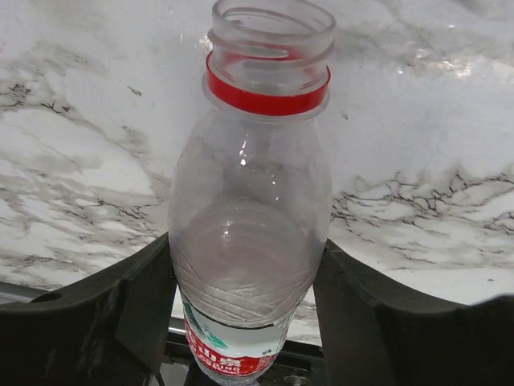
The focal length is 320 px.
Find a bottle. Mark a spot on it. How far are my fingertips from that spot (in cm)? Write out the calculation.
Where the fingertips would meet: pixel (245, 236), depth ≈ 14.9 cm
Bottle: pixel (258, 261), depth ≈ 12.2 cm
Forward = object depth − fingertip depth = 12.2 − 14.9 = -2.7 cm
Right of the fingertips ≈ 0.6 cm
Down from the fingertips ≈ 0.6 cm
Straight-line distance = √(forward² + right² + down²) = √((-2.7)² + 0.6² + 0.6²) = 2.8 cm
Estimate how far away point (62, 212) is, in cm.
21.4
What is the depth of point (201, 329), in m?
0.137
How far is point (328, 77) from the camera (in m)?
0.118
